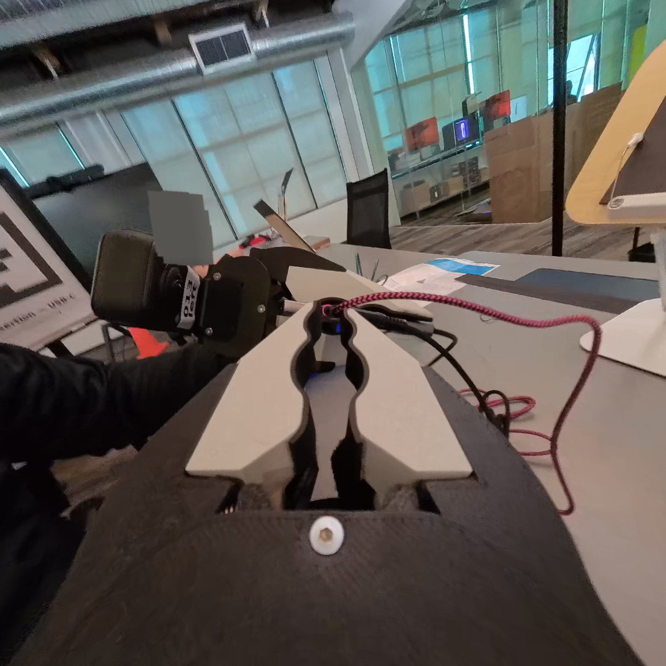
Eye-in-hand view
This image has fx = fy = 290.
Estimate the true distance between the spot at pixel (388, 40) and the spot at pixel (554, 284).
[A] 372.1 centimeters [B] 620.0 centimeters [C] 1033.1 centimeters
B
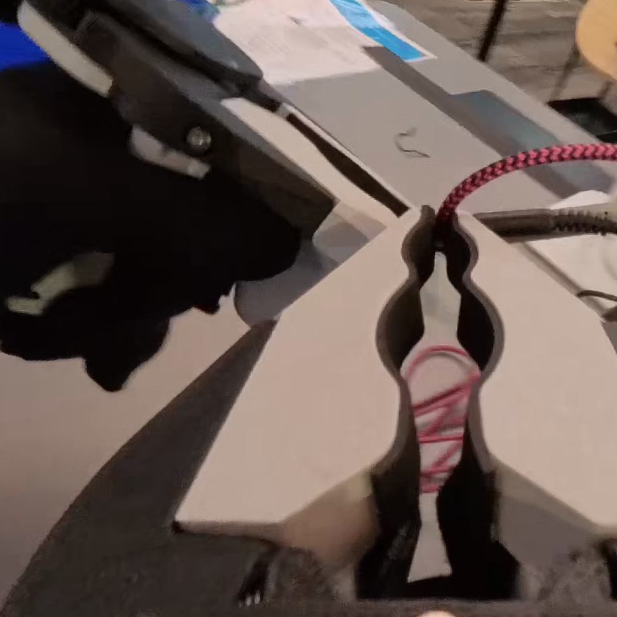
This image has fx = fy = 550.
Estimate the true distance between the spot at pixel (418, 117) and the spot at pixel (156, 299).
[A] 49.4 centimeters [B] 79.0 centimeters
A
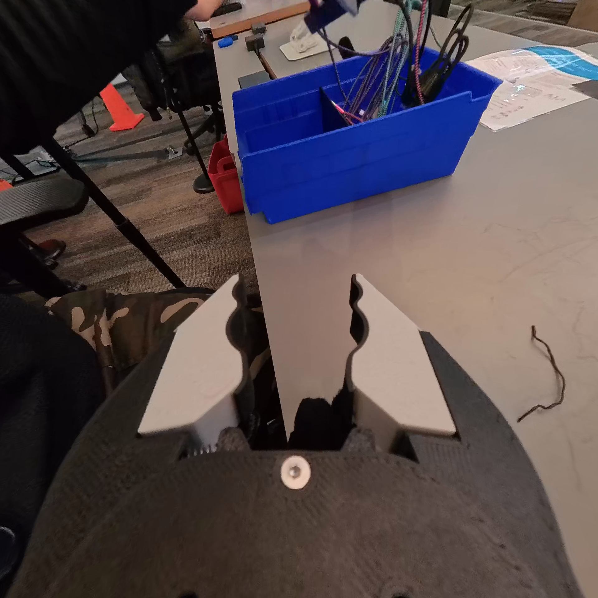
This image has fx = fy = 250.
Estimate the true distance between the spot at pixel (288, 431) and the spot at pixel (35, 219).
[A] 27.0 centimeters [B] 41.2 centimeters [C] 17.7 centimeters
B
